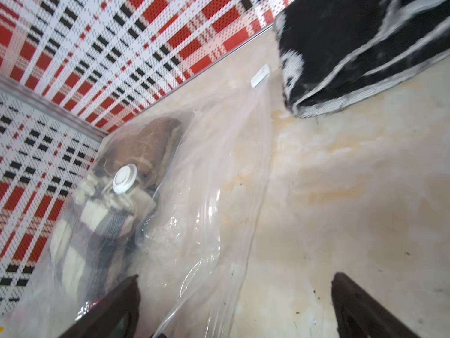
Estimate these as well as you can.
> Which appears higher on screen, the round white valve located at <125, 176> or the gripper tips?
the round white valve located at <125, 176>
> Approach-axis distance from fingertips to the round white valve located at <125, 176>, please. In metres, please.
0.264
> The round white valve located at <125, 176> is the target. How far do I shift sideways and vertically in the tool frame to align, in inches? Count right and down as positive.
[-7.7, 2.8]
